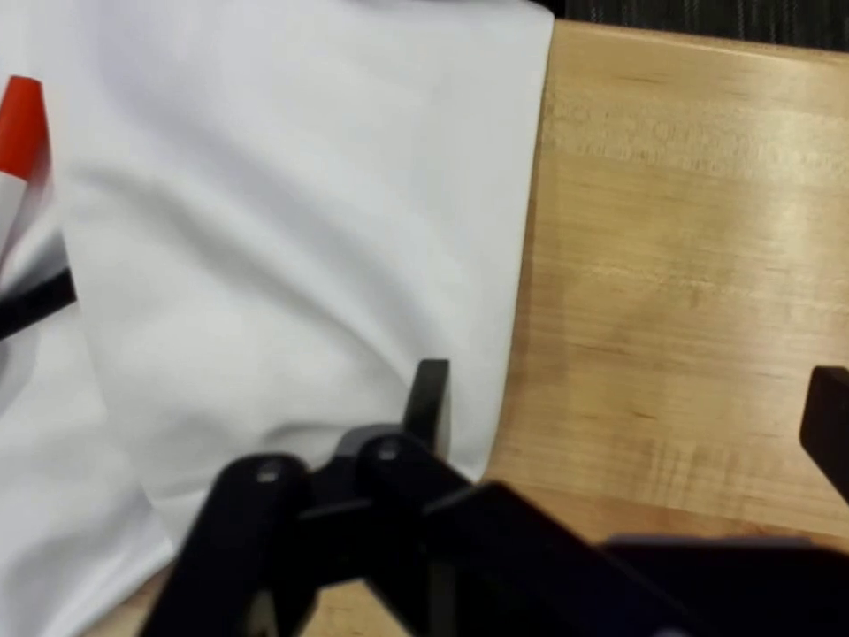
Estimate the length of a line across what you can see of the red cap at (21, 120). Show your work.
Actual size ≈ 3.7 cm
Opposite edges: (3, 171), (37, 80)
Apparent size = sqrt((37 - 3)^2 + (171 - 80)^2) = 97 px
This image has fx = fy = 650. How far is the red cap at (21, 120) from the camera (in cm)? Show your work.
Depth = focal length * actual size / apparent size = 650 * 3.7 / 97 = 24.8 cm
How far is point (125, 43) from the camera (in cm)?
23.7
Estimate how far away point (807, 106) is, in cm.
24.8
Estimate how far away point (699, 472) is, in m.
0.259
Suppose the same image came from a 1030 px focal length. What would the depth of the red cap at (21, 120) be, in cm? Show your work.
Depth = focal length * actual size / apparent size = 1030 * 3.7 / 97 = 39.3 cm
